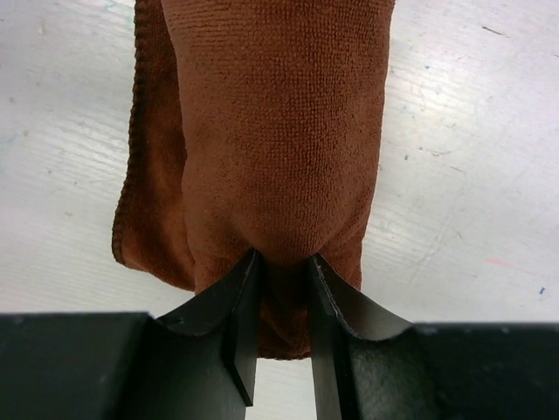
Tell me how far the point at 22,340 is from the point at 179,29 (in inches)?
4.28

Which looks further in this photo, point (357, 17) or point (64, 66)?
point (64, 66)

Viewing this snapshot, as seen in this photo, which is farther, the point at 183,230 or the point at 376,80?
the point at 183,230

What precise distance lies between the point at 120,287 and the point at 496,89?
0.221m

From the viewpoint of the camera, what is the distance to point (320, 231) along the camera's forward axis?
0.127 m

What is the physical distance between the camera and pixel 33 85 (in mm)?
162

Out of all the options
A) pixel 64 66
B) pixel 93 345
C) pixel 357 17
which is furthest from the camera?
pixel 64 66

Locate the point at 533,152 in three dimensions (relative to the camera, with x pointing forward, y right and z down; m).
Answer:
(0.169, 0.123, -0.031)

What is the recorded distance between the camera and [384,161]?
0.561ft

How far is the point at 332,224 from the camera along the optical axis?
0.420ft

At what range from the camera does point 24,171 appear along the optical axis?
174mm

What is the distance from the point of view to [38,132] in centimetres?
16.8

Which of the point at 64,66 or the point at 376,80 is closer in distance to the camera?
the point at 376,80

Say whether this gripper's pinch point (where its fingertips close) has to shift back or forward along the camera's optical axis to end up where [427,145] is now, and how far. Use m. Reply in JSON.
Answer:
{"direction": "forward", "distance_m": 0.019}

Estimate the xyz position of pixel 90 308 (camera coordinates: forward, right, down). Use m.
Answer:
(0.199, -0.115, 0.054)

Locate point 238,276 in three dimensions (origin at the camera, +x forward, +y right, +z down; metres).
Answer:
(0.107, -0.015, 0.019)

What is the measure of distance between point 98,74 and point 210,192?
0.294 ft

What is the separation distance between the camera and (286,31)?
0.331 ft

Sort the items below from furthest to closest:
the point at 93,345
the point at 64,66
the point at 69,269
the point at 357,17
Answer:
the point at 69,269 → the point at 64,66 → the point at 357,17 → the point at 93,345

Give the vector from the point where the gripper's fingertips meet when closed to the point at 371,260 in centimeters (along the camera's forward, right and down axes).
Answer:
(3.8, 4.8, 0.7)

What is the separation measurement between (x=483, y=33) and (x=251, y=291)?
15.3cm

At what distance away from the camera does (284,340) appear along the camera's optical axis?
0.485 feet

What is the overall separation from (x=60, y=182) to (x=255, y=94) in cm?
12.8

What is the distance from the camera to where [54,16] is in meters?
0.153

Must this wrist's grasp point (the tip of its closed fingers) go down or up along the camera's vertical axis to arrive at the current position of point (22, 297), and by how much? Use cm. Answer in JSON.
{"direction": "down", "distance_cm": 2.9}

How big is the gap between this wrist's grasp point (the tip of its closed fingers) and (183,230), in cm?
5.2

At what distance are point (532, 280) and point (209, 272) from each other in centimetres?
17.7
